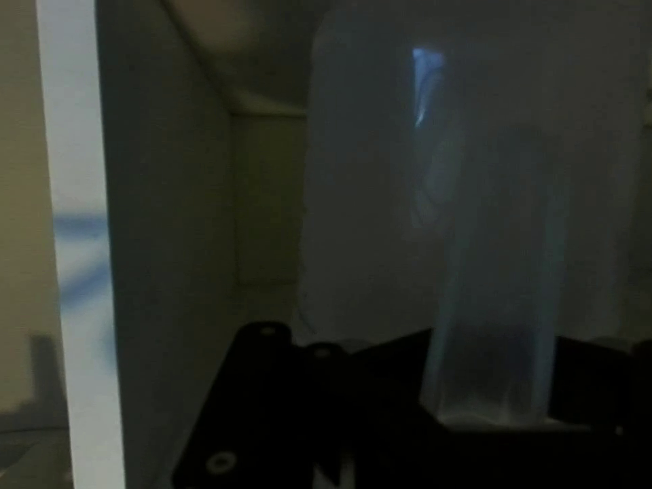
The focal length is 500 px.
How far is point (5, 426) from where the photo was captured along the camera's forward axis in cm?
53.8

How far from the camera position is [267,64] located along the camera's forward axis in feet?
1.013

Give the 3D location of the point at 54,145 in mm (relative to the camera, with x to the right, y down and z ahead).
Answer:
(-72, -26, 141)

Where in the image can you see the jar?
(375, 203)

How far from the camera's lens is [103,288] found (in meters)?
0.145

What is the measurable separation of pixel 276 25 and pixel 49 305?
0.421 m

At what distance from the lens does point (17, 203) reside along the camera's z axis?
511mm

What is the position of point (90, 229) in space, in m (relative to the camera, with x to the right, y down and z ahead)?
(-0.064, -0.004, 0.144)

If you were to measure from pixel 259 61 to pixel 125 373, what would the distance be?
21.0 cm

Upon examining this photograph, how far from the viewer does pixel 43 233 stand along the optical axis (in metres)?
0.517

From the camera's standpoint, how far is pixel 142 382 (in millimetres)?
171

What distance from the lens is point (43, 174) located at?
508 millimetres

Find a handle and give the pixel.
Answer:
(504, 271)

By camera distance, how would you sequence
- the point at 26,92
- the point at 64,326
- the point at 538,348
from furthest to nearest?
the point at 26,92
the point at 64,326
the point at 538,348

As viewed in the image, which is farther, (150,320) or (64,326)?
(150,320)

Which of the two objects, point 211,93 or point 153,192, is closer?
point 153,192

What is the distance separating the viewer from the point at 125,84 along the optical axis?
0.539ft

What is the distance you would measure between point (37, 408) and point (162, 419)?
1.411 feet

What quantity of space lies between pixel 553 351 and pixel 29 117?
0.529 m
